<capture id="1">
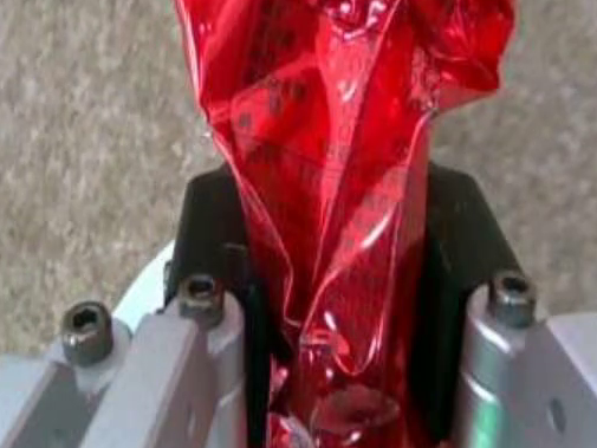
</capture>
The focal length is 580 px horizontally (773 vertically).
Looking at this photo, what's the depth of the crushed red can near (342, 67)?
0.088 m.
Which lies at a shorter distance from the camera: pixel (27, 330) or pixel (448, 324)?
Pixel (448, 324).
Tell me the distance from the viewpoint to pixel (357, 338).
0.096 m.
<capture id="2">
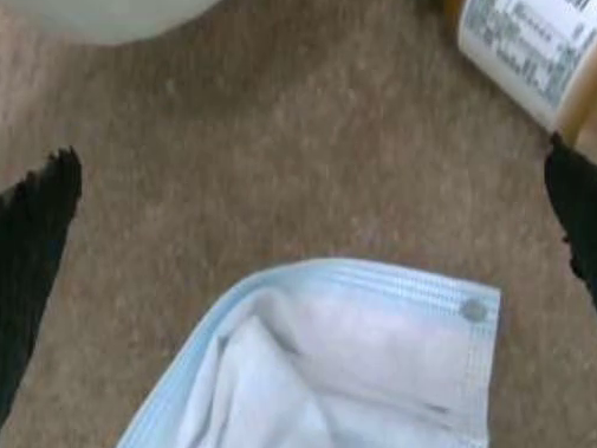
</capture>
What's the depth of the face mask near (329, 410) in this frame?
0.185 m.
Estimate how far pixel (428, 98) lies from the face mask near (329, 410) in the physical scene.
0.113 m.
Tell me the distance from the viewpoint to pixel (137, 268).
0.252 m.
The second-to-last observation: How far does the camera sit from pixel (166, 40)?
0.155 m.
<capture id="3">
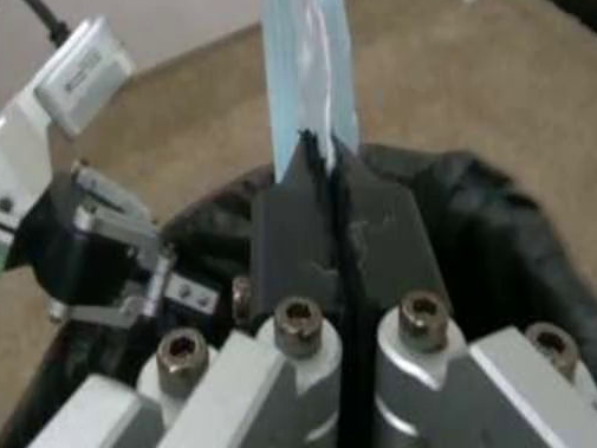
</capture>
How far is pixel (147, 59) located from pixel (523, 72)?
0.607 m.
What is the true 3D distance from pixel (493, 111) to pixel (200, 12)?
0.482 m.
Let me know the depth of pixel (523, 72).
0.919 m.
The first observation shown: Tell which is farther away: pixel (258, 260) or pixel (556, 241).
Pixel (556, 241).
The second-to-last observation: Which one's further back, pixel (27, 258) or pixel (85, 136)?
Pixel (85, 136).
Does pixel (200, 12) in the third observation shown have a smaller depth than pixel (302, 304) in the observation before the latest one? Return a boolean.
False
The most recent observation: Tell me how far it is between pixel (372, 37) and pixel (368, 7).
0.075 m.
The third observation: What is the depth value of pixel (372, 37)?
0.996 m.
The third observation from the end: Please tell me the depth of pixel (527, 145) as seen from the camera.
0.132 m.
